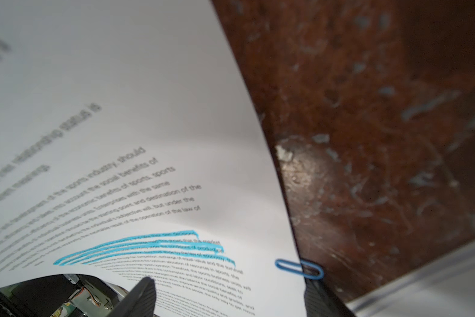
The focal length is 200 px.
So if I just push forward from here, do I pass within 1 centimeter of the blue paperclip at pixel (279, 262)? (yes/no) No.
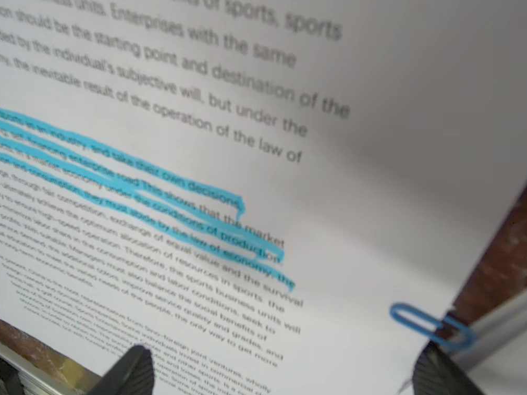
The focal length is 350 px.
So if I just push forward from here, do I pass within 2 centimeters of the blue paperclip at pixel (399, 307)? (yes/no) No.
